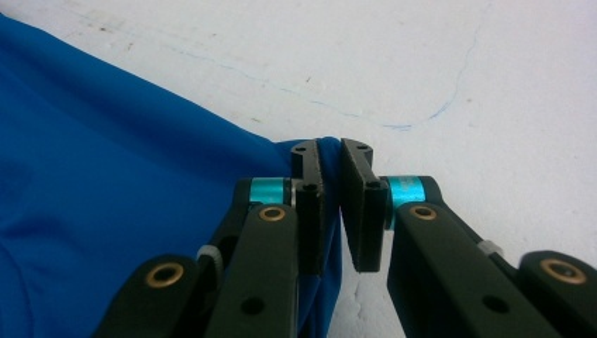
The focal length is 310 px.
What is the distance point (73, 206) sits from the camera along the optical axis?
0.447 ft

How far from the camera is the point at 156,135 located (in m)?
0.150

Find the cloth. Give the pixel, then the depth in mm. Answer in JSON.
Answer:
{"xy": [106, 175], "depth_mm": 146}

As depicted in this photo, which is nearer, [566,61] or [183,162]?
[183,162]

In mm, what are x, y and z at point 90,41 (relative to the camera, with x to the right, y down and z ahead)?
(-142, -87, 207)

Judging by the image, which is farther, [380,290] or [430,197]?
[380,290]

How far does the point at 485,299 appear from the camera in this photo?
0.049m

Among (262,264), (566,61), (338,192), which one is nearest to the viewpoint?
(262,264)

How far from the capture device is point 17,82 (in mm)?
181

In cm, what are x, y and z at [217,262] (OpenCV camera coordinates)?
(-1.7, 1.9, 6.3)

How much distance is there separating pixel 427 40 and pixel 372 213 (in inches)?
5.81

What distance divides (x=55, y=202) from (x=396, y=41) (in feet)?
0.655

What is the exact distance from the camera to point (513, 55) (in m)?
0.174

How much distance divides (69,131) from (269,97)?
0.362 feet

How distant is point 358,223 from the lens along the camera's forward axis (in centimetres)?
8.6

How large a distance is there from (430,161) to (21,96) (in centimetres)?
22.9

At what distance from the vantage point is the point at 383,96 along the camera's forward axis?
0.166m

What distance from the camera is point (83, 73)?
6.78 inches
